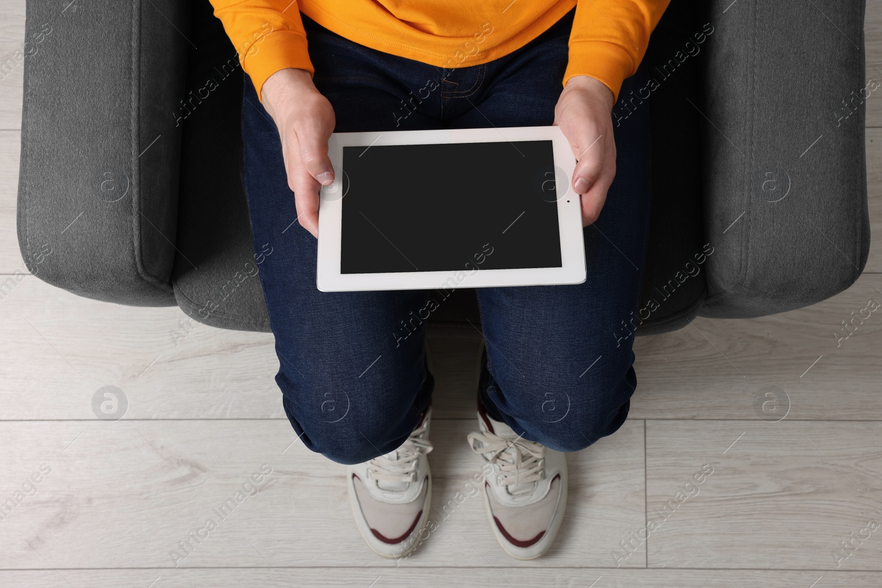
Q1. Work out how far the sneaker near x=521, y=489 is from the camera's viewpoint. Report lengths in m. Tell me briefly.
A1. Roughly 0.996 metres.

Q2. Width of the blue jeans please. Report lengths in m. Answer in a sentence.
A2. I'd estimate 0.412 metres.

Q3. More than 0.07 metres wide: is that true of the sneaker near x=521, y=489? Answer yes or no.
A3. Yes

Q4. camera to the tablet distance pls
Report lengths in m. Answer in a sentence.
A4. Its depth is about 0.711 metres.

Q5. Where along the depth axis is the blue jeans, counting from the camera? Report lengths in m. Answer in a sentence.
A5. It's roughly 0.783 metres from the lens.

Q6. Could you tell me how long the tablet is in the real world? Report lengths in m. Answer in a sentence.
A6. My estimate is 0.235 metres.

